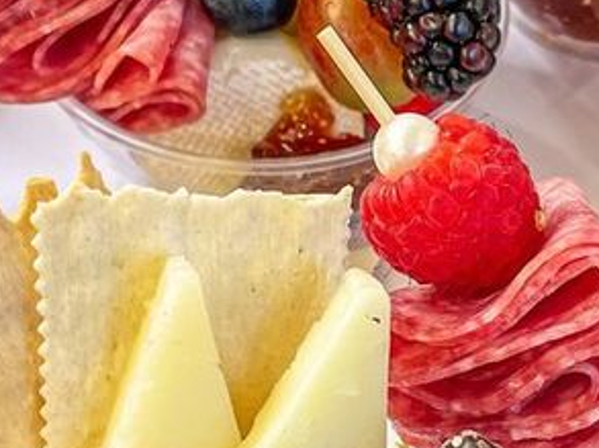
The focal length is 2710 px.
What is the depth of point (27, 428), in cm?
33.1
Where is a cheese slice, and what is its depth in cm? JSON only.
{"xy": [158, 422], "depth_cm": 32.0}
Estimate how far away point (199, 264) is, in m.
0.327
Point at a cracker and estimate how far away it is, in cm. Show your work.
Position in the image: (121, 281)
Edge pixels: (43, 399), (346, 195)
Span in the image = √((346 - 43)² + (399 - 195)²) = 365 px
Physical span ≈ 4.4 cm
Depth = focal length × physical span / span in the image = 2710 × 4.4 / 365 = 32.7 cm
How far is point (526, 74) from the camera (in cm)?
47.1
